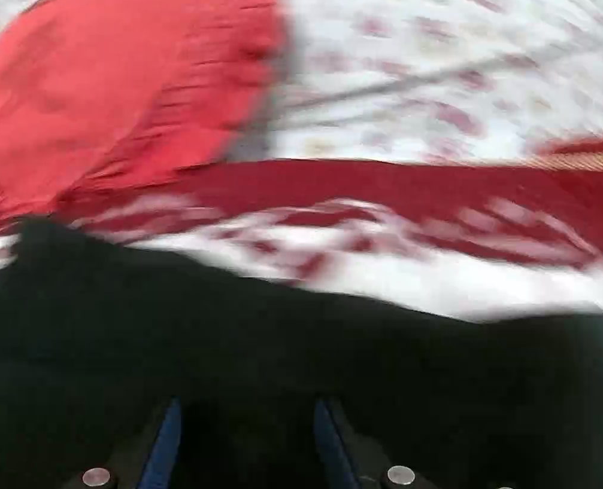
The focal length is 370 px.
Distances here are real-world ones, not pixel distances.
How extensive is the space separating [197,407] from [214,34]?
301mm

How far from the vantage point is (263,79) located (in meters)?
0.320

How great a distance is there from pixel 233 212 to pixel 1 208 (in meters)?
0.279

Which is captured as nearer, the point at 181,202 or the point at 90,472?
the point at 90,472

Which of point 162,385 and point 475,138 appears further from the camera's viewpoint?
point 475,138

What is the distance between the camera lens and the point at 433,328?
144 millimetres

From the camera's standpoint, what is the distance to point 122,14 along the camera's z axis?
0.269 metres

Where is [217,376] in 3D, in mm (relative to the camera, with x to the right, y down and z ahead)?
(-30, 47, 123)

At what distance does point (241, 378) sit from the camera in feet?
0.405

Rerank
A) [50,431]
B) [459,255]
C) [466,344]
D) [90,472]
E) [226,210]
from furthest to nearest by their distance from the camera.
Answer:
[226,210], [459,255], [466,344], [50,431], [90,472]

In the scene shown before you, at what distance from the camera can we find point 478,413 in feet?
0.381

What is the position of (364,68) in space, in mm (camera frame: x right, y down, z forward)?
(70, -183, 347)

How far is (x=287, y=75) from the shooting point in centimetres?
35.6

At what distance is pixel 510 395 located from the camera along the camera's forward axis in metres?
0.121

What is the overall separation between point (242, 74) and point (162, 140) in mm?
94

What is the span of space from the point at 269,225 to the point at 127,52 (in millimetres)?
214

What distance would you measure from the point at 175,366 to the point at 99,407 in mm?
33

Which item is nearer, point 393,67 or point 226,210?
point 226,210

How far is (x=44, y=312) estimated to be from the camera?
136mm

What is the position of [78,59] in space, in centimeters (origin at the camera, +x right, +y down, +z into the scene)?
(-19.6, -18.7, 27.1)

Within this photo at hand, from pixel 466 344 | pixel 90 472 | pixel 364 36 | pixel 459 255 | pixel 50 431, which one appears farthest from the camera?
pixel 364 36

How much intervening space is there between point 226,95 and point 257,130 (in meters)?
0.077

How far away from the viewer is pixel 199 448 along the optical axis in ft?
0.339
